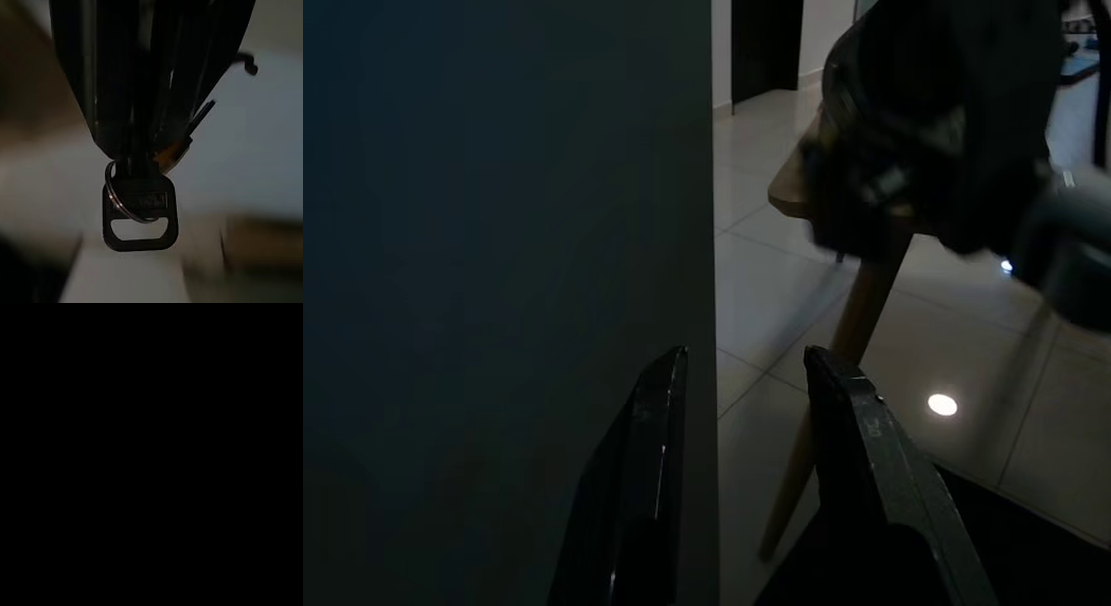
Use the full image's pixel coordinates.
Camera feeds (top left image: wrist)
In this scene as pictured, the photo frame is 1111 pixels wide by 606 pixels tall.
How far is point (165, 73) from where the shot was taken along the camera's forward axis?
0.246 ft

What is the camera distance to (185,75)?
0.249 ft

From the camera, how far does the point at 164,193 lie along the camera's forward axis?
0.324 feet

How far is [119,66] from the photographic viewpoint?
2.93 inches

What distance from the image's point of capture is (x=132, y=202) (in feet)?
0.320

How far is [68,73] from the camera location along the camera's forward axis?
7.9 centimetres

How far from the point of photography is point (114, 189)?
97mm
